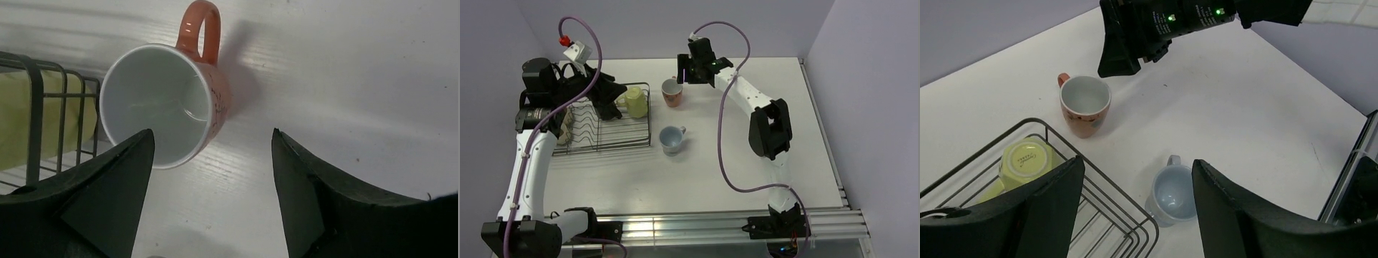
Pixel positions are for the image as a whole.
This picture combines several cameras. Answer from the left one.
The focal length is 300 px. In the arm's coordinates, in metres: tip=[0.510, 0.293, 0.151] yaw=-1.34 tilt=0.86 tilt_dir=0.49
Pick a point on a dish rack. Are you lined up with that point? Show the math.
Dish rack: at (36, 117)
Going straight down, the gripper lands at: (259, 113)
Gap right in the image ≈ -0.137 m
Gap up in the image ≈ 0.004 m
Image right, in the arm's axes = (cos(yaw), sin(yaw)) = (cos(-1.34), sin(-1.34)) = (0.229, -0.973)
Image up, in the arm's axes = (-sin(yaw), cos(yaw)) = (0.973, 0.229)
Move = gap right * image right + gap up * image up = -0.137 * (0.229, -0.973) + 0.004 * (0.973, 0.229) = (-0.027, 0.134) m
New position = tip + move = (0.510, 0.293) + (-0.027, 0.134) = (0.483, 0.427) m
Distance to move = sqrt((-0.027)^2 + 0.134^2) = 0.137 m
Lined up (within 0.02 m)? 0.137 >= 0.02, so no
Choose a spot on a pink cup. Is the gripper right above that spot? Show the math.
Pink cup: at (167, 104)
Going straight down, the gripper lands at: (259, 113)
Gap right in the image ≈ -0.069 m
Gap up in the image ≈ 0.011 m
Image right, in the arm's axes = (cos(yaw), sin(yaw)) = (cos(-1.34), sin(-1.34)) = (0.229, -0.973)
Image up, in the arm's axes = (-sin(yaw), cos(yaw)) = (0.973, 0.229)
Move = gap right * image right + gap up * image up = -0.069 * (0.229, -0.973) + 0.011 * (0.973, 0.229) = (-0.005, 0.070) m
New position = tip + move = (0.510, 0.293) + (-0.005, 0.070) = (0.505, 0.363) m
Distance to move = sqrt((-0.005)^2 + 0.070^2) = 0.070 m
Lined up (within 0.02 m)? 0.070 >= 0.02, so no
